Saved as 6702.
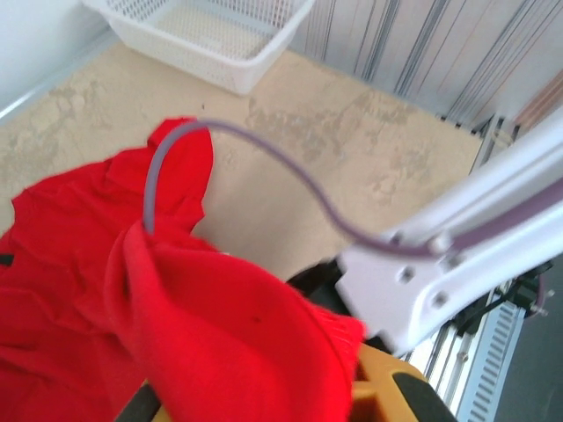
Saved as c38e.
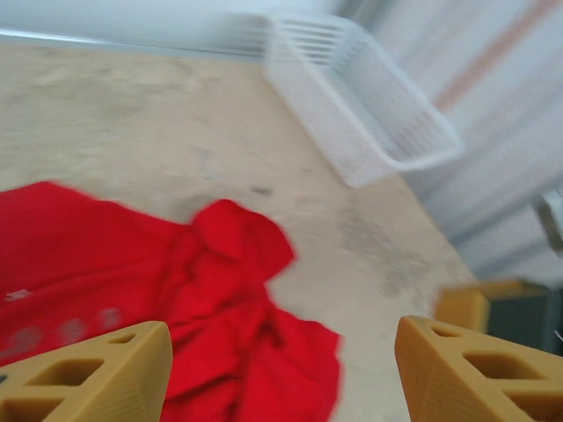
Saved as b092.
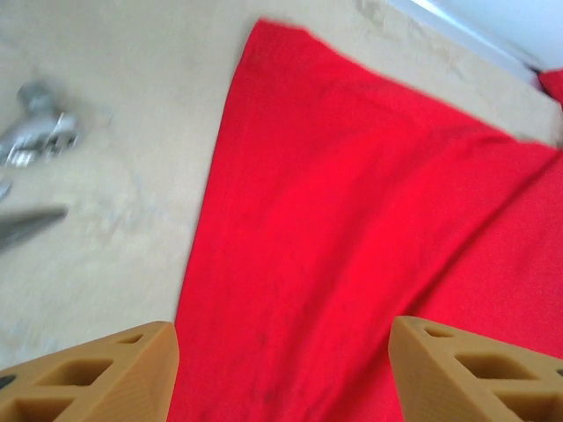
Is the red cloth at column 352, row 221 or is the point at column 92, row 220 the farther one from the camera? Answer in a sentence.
Of the red cloth at column 352, row 221 and the point at column 92, row 220, the camera is farther from the red cloth at column 352, row 221.
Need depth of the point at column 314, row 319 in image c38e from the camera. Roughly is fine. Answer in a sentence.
The distance from the camera to the point at column 314, row 319 in image c38e is 15 inches.
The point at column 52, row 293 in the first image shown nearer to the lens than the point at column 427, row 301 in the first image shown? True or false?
False.
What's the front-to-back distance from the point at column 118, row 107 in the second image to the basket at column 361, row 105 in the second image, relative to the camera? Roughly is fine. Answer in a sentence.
Relative to the camera, the basket at column 361, row 105 in the second image is deeper than the point at column 118, row 107 in the second image by 11 inches.
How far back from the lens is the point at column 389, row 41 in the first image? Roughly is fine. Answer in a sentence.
The picture puts the point at column 389, row 41 in the first image at a depth of 25 inches.
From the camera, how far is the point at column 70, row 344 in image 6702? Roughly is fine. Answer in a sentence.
By my estimate, the point at column 70, row 344 in image 6702 is 16 inches from the camera.
